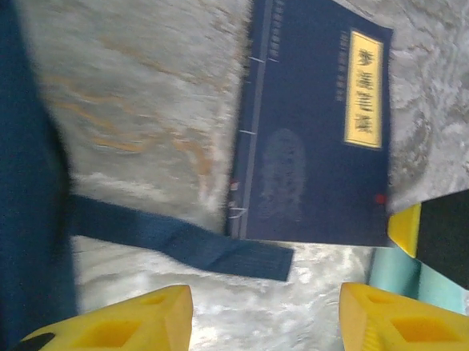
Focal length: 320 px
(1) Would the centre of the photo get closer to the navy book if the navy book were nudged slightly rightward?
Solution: no
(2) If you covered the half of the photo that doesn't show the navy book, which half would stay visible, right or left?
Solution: right
